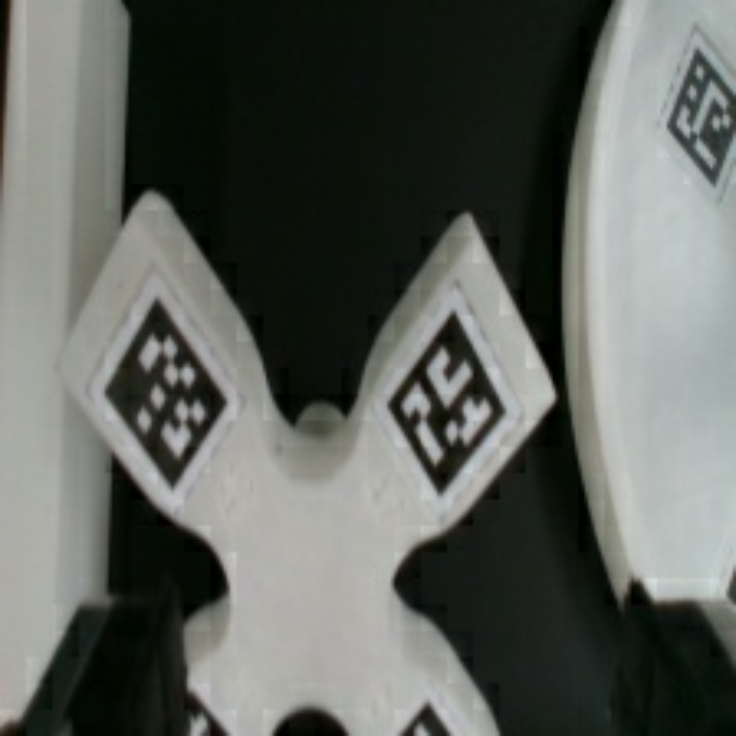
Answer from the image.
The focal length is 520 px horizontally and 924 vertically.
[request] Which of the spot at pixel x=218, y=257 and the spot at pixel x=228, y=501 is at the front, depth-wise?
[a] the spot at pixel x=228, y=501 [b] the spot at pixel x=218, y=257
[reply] a
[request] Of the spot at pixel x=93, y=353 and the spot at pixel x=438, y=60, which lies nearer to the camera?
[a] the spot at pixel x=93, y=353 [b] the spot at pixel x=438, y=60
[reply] a
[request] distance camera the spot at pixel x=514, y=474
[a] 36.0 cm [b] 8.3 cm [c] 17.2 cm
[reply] c
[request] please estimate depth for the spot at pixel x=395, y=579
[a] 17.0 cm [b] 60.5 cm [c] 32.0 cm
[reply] a
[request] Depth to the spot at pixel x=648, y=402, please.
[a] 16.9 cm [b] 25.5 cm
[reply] a
